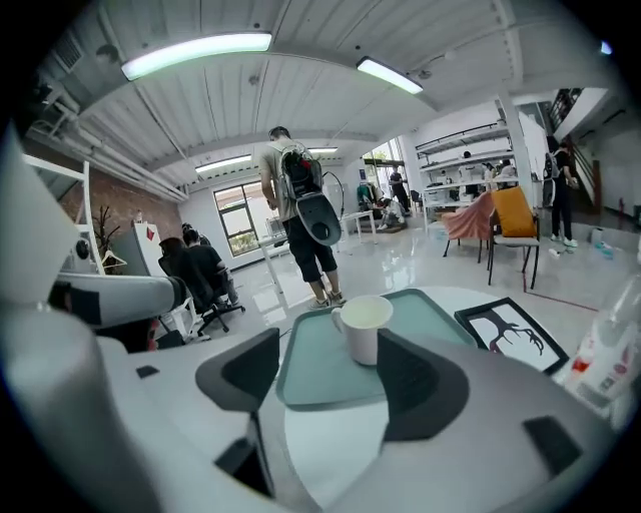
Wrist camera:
Input: How far apart, point to point, are the tray at [309, 361] and the person at [302, 243]?
1) 1.1 m
2) 0.6 m
Output: 1) 1.1 m
Input: Do you think the cup at [362, 327] or the tray at [309, 361] is closer to the camera?
1) the tray
2) the cup
Output: 2) the cup
Input: Compared with the surface at [386, 137], is the person at [302, 243] closer to the camera?
1) Yes
2) No
Output: 1) Yes
Input: What's the spatial distance between the surface at [347, 272] and the surface at [286, 393]?
1) 1.2 m
2) 3.8 m
3) 2.2 m
4) 6.6 m
Output: 3) 2.2 m
Input: Quick one: depth of the surface at [461, 271]?
1) 0.5 m
2) 0.3 m
3) 1.4 m
4) 0.8 m
Output: 3) 1.4 m
